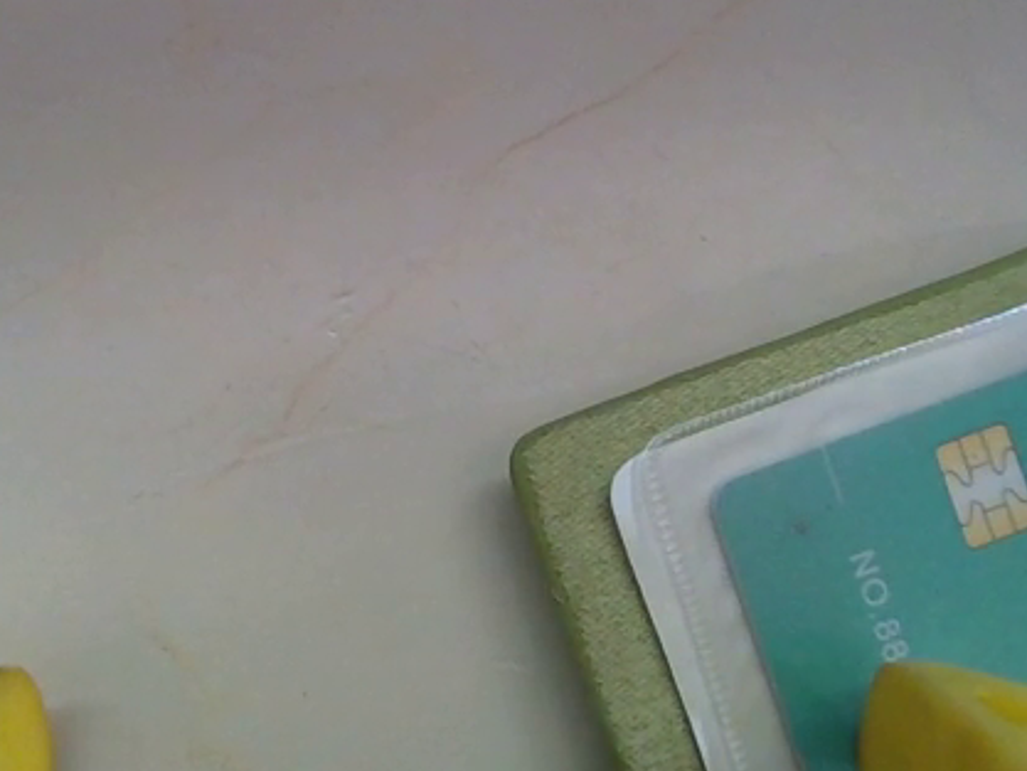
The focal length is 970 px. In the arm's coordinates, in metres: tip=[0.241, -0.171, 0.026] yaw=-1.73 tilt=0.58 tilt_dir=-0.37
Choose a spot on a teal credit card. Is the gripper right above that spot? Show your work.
Teal credit card: at (1018, 530)
Spot straight below the gripper: (438, 688)
Gap right in the image ≈ 0.059 m
Gap up in the image ≈ 0.017 m
Image right, in the arm's axes = (cos(yaw), sin(yaw)) = (cos(-1.73), sin(-1.73)) = (-0.159, -0.987)
Image up, in the arm's axes = (-sin(yaw), cos(yaw)) = (0.987, -0.159)
Move = gap right × image right + gap up × image up = 0.059 × (-0.159, -0.987) + 0.017 × (0.987, -0.159) = (0.007, -0.061) m
Target = tip + move = (0.241, -0.171) + (0.007, -0.061) = (0.248, -0.232) m
Length of the move = √(0.007² + (-0.061)²) = 0.061 m
Lined up (within 0.02 m)? 0.061 ≥ 0.02, so no
